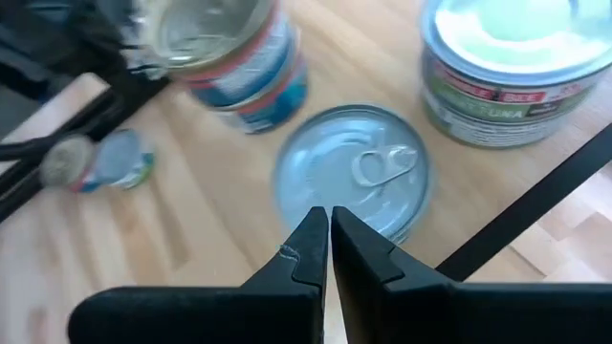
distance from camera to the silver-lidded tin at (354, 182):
16.7cm
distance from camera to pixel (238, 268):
35.7cm
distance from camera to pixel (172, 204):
42.0cm
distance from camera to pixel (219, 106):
19.5cm
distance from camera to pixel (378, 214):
15.6cm
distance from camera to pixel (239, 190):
39.6cm
